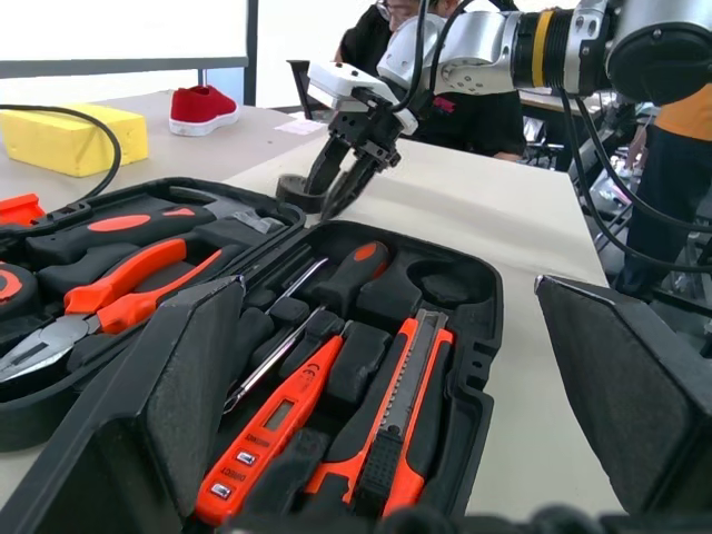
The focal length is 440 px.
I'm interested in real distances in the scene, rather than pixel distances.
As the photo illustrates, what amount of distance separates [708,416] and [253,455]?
13.9cm

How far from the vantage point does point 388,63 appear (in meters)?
0.365

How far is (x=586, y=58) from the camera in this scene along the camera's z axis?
1.007 feet

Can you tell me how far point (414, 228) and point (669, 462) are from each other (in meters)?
0.356

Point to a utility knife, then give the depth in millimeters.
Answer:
(395, 427), 175 millimeters

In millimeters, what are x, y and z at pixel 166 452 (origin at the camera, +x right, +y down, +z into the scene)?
(-27, 26, 63)

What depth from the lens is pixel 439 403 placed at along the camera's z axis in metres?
0.191

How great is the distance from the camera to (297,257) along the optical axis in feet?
0.961

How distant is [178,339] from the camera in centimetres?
6.8

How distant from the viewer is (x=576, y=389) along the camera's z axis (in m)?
0.084

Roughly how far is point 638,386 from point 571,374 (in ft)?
0.064

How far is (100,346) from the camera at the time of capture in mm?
185

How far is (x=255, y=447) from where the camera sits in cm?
16.2

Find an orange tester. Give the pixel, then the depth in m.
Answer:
[273,421], 0.173 m

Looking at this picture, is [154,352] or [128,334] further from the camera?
[128,334]

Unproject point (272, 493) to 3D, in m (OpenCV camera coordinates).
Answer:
(-0.027, 0.075, 0.147)

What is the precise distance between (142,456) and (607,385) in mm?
74

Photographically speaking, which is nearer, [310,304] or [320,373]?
[320,373]

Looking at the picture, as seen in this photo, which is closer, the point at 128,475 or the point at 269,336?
the point at 128,475
